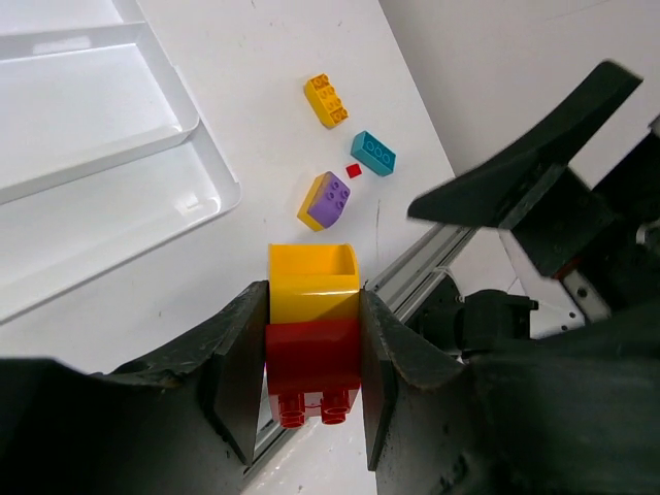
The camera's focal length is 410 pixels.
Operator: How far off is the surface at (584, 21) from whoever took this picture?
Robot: 53.8 cm.
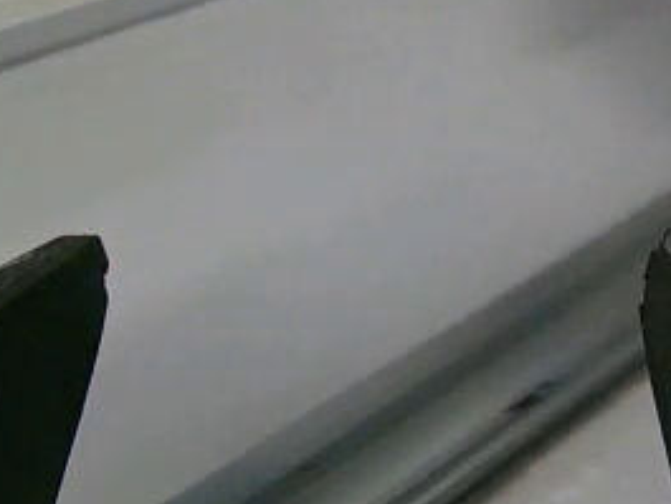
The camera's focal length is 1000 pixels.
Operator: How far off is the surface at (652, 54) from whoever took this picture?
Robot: 48.5 cm.
